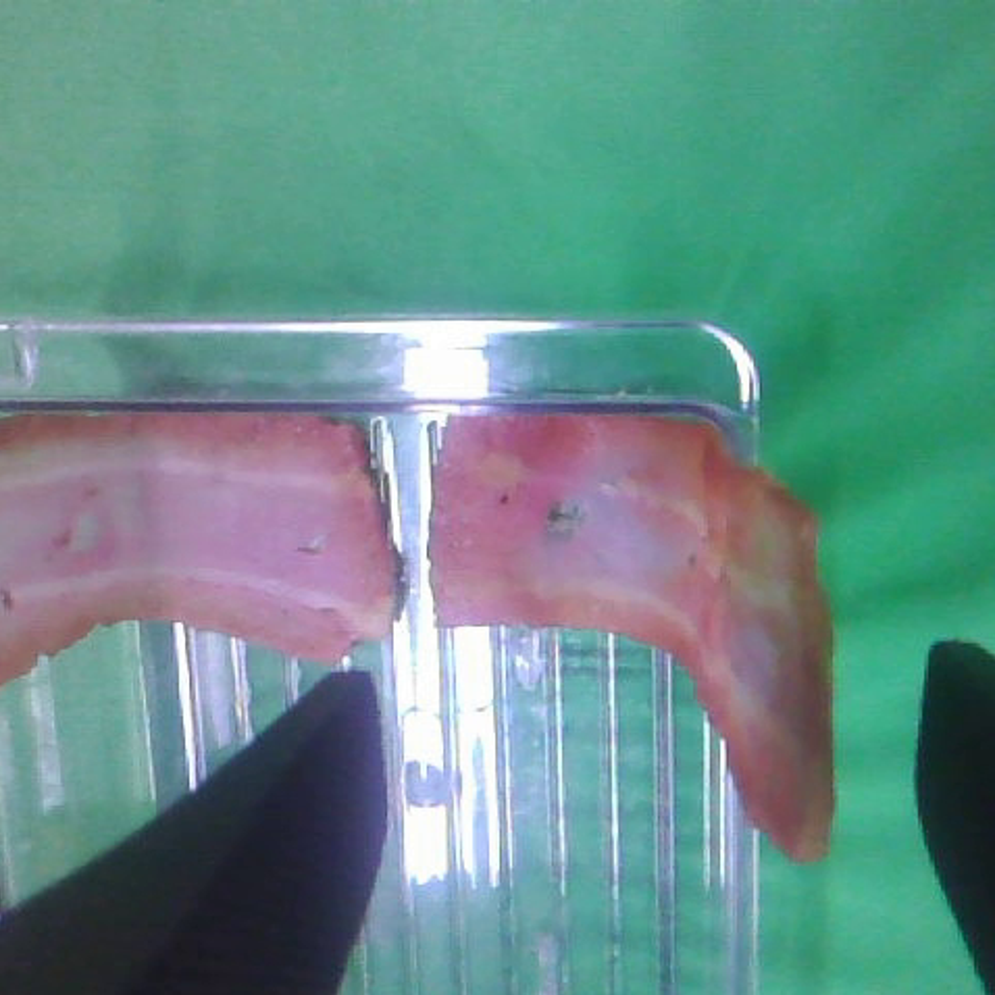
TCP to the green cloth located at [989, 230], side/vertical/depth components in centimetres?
Right 6.7 centimeters, up 4.4 centimeters, forward 9.0 centimeters
